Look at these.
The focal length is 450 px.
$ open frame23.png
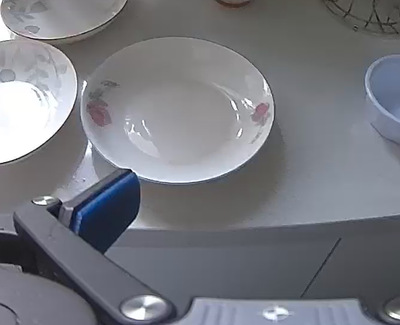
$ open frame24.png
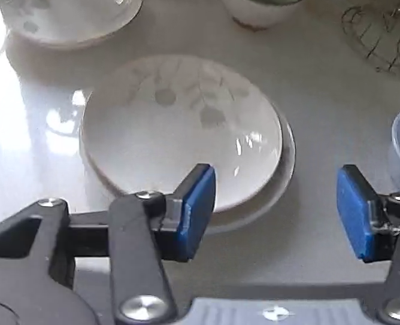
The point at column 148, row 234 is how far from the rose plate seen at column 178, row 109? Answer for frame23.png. 15.0 centimetres
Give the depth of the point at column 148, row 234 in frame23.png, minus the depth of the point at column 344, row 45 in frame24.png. -17.3 centimetres
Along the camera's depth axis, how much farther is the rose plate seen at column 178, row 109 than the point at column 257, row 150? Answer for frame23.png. 6.7 centimetres
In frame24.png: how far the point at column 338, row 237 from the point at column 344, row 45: 31.0 centimetres
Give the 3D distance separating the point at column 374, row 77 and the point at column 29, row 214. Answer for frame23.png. 48.0 centimetres
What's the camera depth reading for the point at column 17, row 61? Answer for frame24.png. 48.3 centimetres
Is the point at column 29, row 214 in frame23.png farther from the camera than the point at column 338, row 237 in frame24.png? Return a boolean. false
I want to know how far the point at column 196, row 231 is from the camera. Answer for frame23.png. 42.0 centimetres
